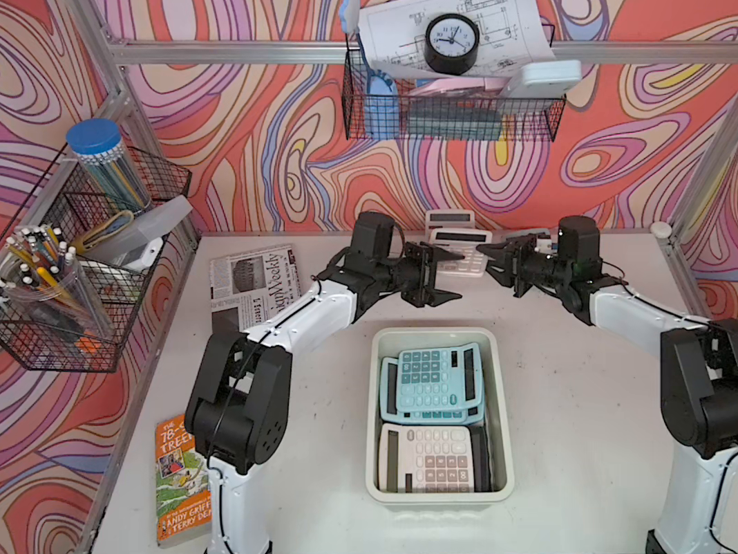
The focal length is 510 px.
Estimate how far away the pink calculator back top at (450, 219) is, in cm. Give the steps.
Endpoints: (425, 219), (475, 219)
True size ≈ 12.2 cm
Size in pixels = 475 − 425 = 50 px
Depth = focal length × true size ÷ size in pixels = 510 × 12.2 ÷ 50 = 124.4 cm
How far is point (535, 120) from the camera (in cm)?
92.0
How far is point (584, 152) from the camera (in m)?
1.10
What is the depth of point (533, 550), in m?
0.80
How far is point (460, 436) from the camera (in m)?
0.82
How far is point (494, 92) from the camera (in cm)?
83.6
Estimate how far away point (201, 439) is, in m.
0.54
